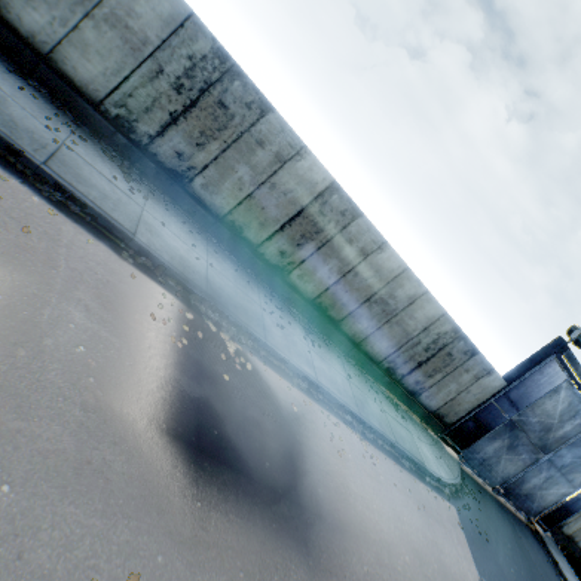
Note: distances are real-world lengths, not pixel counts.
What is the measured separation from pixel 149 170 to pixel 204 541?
842 centimetres

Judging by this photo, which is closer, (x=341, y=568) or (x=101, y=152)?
(x=341, y=568)

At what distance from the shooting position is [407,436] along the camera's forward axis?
15.3m

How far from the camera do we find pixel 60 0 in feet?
32.0

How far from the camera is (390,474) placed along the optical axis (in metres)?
12.4

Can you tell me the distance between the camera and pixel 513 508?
72.3 ft

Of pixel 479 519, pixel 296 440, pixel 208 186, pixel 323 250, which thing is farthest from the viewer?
pixel 479 519

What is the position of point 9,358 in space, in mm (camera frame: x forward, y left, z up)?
(5742, 3051, -737)

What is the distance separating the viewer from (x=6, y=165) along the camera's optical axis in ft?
26.6

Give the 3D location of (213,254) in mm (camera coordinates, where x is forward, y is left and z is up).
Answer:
(12075, 1823, 913)

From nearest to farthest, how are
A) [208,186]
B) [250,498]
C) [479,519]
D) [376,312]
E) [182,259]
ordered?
[250,498], [182,259], [208,186], [376,312], [479,519]

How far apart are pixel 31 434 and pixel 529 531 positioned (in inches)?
939

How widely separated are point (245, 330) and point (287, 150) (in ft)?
15.0

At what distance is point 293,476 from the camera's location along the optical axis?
8.71 meters

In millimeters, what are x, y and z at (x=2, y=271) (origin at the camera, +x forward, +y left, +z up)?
(6529, 3581, 267)

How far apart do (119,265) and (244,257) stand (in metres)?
4.78

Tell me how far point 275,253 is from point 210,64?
4.97m

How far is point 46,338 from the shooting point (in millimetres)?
6362

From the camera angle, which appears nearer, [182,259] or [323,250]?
[182,259]

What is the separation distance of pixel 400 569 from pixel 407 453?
15.6 feet

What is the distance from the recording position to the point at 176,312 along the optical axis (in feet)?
30.3

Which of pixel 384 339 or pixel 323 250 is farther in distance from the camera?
pixel 384 339

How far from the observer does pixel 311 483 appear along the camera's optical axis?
903 cm
